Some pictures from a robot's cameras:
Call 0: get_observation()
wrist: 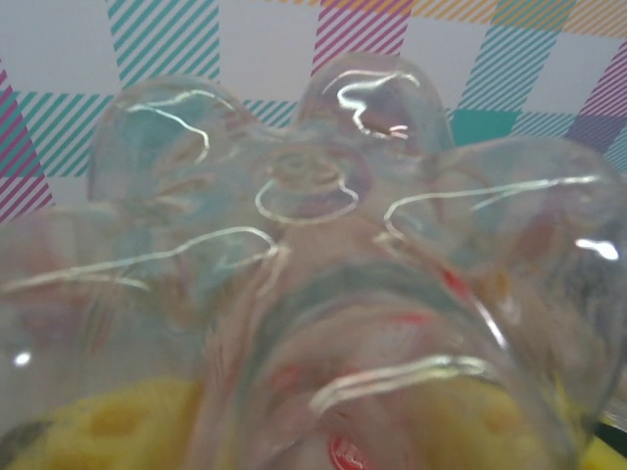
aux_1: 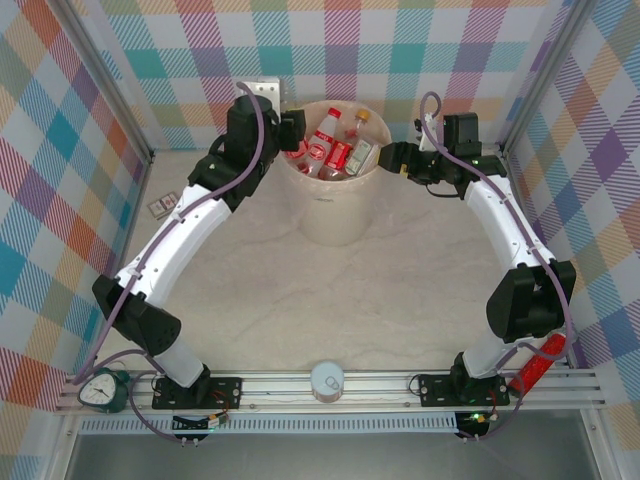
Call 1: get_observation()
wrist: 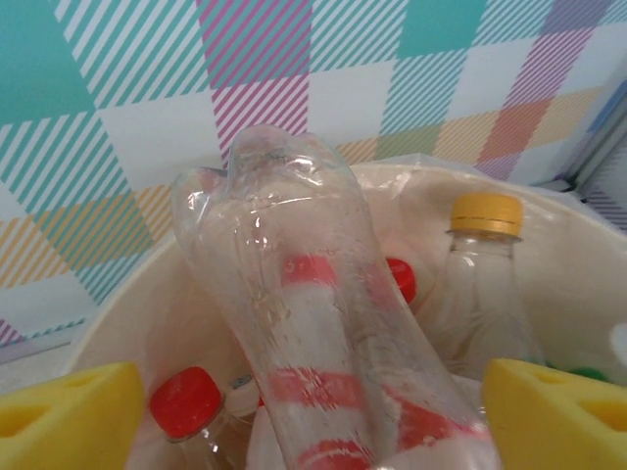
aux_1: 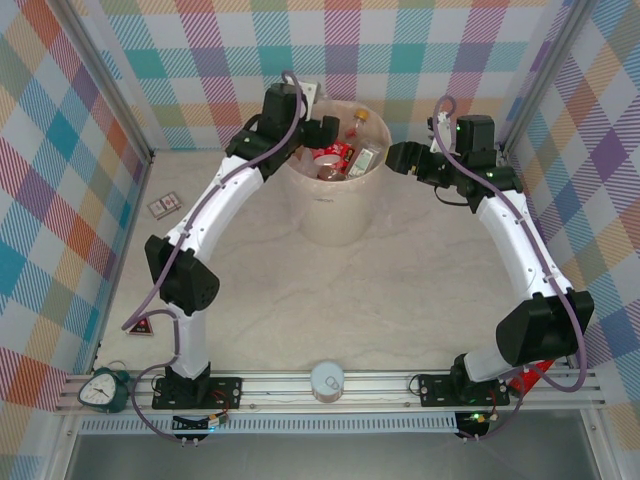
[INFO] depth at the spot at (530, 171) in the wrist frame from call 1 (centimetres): 62.0
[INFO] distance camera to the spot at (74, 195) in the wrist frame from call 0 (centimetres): 40.5
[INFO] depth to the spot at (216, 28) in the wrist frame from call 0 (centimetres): 33.0
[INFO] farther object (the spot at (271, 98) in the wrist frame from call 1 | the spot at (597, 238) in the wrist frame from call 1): spot at (271, 98) in the wrist frame from call 1
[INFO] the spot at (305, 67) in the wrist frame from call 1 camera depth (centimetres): 32.9
